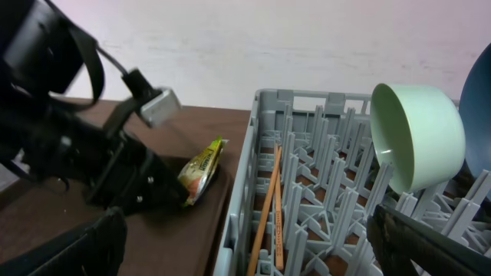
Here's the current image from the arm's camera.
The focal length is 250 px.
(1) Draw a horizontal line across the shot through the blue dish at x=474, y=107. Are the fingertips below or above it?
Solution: In the shot, the fingertips are below the blue dish at x=474, y=107.
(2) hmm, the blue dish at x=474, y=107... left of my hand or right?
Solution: For the blue dish at x=474, y=107, it's right.
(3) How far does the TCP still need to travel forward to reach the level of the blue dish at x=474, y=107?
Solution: Approx. 0.214 meters.
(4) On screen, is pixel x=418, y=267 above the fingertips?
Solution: No.
